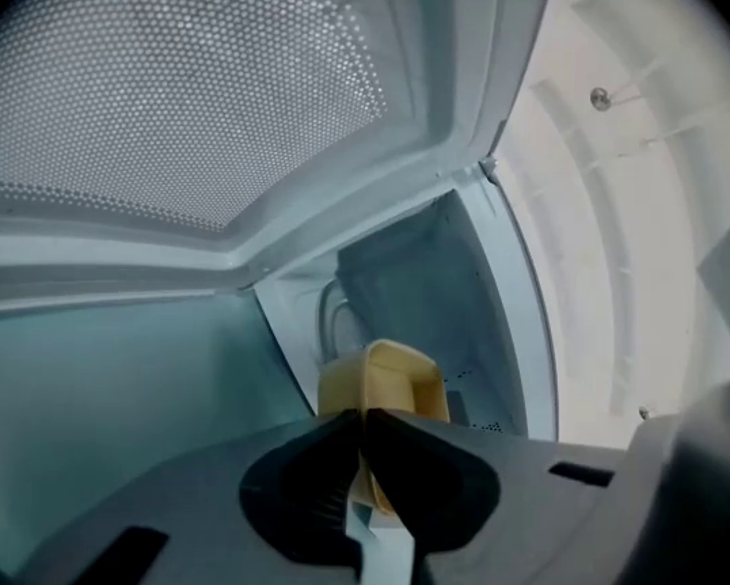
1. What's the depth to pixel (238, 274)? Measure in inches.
About 6.0 in.
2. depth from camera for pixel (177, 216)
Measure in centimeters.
About 7.9 cm.
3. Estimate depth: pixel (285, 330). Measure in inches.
About 7.6 in.
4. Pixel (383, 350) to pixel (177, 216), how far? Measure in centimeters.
About 15.5 cm.
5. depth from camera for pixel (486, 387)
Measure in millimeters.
About 300 mm.
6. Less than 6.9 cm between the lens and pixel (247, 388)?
No.
